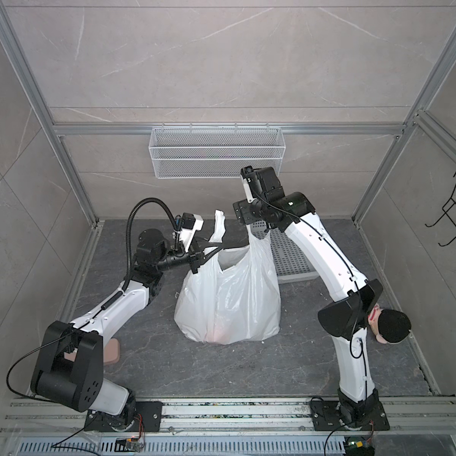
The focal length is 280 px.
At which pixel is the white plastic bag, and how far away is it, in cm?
(232, 295), 82.0 cm
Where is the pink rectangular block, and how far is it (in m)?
(112, 348), 0.853 m
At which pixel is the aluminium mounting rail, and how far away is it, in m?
(22, 418), 0.764 m
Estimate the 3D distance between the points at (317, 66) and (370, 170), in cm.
48.0
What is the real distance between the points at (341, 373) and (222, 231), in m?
0.439
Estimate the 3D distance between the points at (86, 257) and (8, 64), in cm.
66.5
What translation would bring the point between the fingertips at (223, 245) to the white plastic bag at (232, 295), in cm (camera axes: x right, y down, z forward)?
2.9, 14.9, 7.8
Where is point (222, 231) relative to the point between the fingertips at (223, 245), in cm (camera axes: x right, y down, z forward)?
-0.3, -3.5, -3.8
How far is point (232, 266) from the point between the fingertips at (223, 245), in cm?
10.4
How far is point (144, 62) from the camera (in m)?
0.788
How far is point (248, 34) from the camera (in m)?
0.741
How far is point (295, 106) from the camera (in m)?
0.890
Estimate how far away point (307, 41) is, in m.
0.756
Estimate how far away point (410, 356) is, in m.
0.862
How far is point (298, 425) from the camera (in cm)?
74.5
